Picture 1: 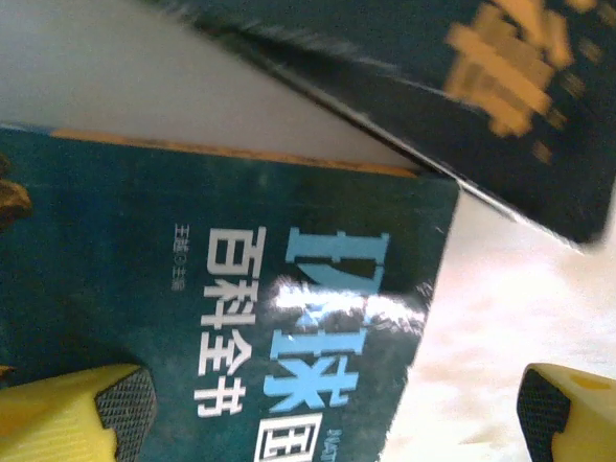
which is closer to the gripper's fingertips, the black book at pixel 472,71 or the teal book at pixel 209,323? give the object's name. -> teal book
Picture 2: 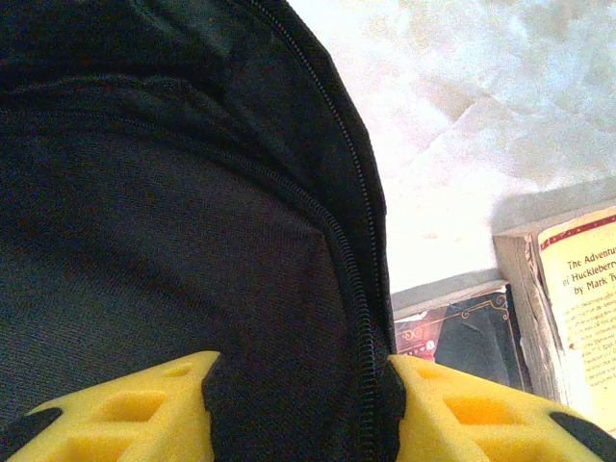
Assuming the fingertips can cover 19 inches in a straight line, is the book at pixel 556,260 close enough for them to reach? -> yes
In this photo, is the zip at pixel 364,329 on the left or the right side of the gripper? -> right
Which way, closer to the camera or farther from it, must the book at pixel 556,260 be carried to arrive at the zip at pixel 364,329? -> closer
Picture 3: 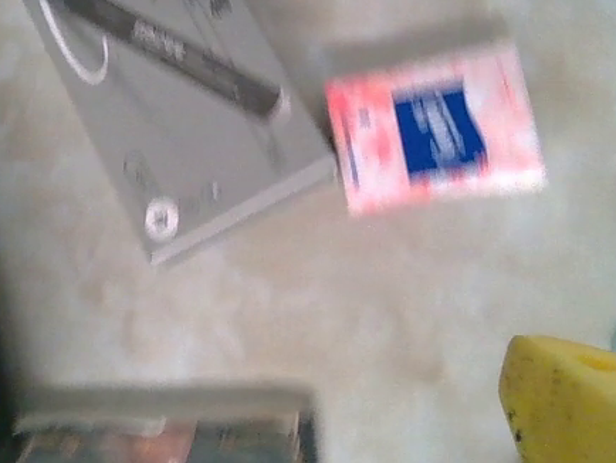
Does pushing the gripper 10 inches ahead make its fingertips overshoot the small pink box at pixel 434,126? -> yes
